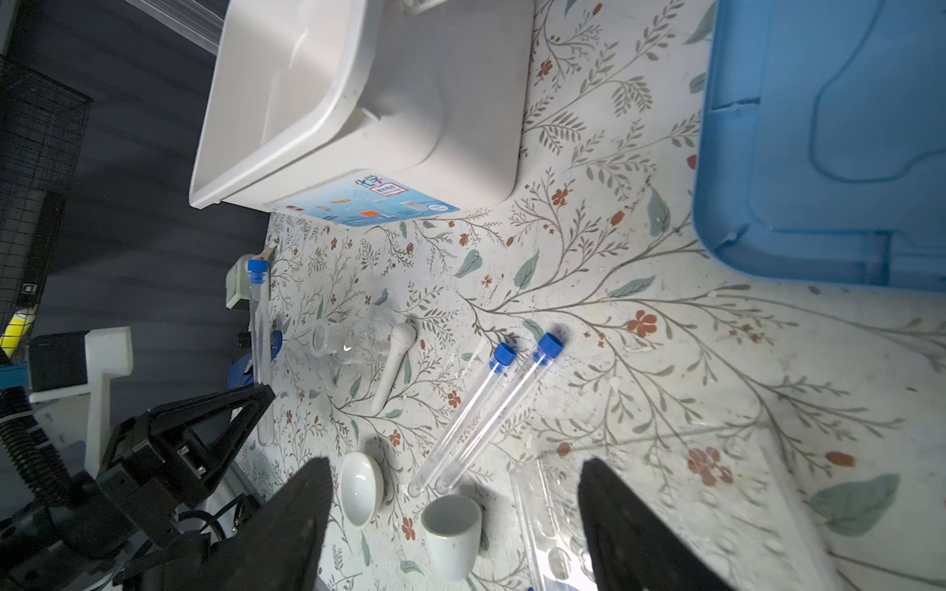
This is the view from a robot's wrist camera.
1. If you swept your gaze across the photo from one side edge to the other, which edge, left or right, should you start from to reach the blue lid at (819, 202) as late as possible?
left
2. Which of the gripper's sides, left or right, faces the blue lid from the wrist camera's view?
right
